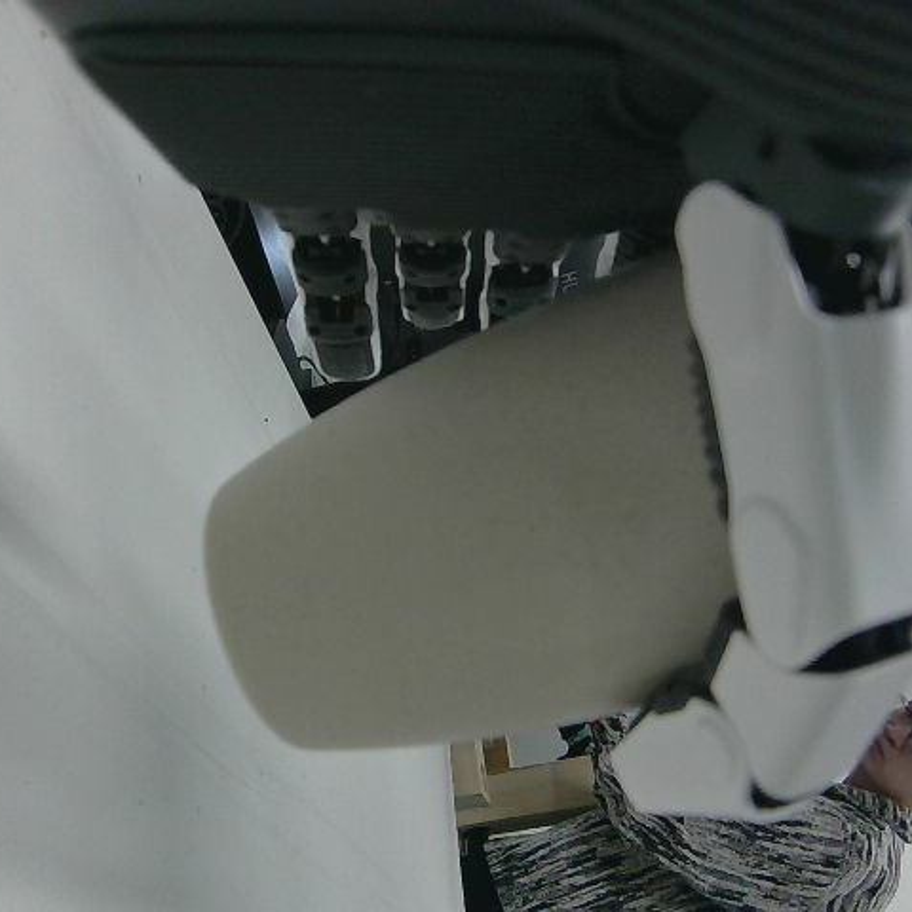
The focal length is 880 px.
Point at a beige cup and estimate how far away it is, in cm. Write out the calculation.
Pixel: (487, 532)
Edge pixels: (413, 365), (557, 725)
Span in pixels = sqrt((557 - 413)^2 + (725 - 365)^2) = 388 px
True span ≈ 5.4 cm
Distance from the camera = focal length * true span / span in pixels = 880 * 5.4 / 388 = 12.2 cm
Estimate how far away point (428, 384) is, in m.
0.12
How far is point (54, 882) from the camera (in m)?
0.33
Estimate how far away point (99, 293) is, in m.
0.46
